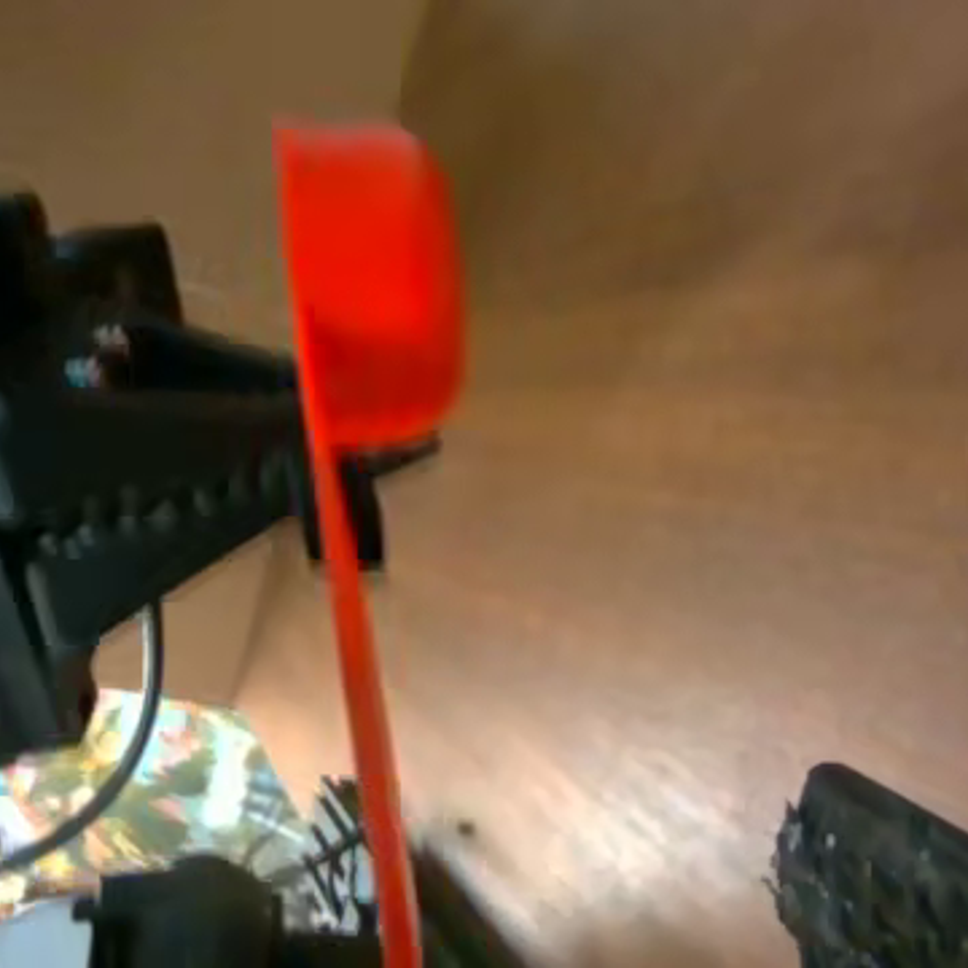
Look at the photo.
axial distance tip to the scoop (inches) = 2.8
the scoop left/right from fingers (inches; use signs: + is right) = -0.2
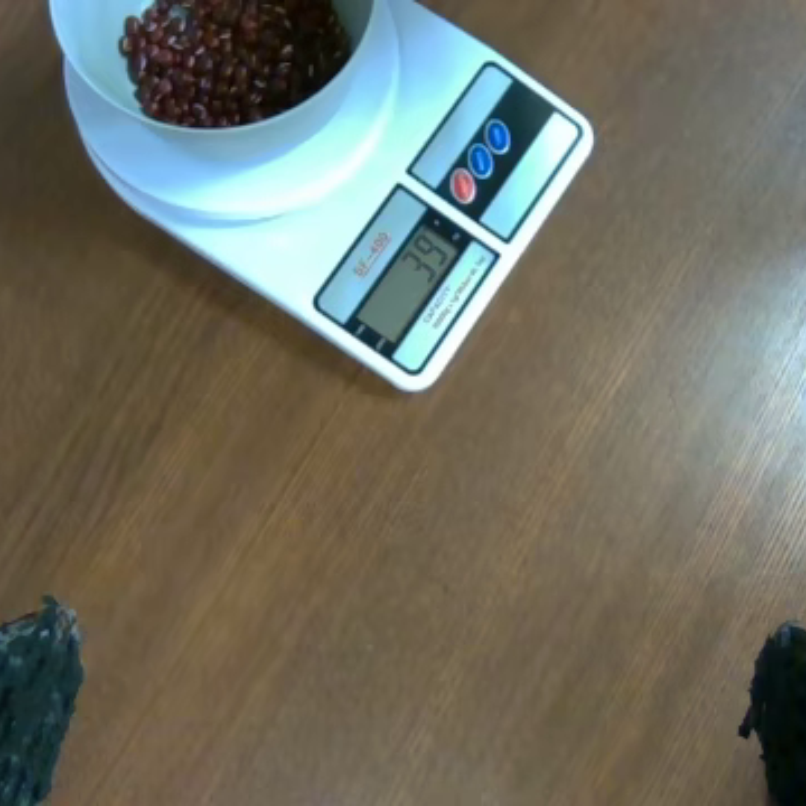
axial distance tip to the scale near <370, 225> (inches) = 9.8
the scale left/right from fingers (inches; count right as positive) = -1.0
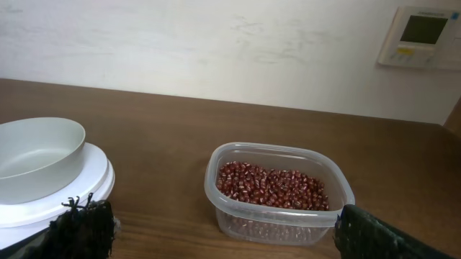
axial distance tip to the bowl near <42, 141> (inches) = 7.8
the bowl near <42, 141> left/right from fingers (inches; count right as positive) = -9.8
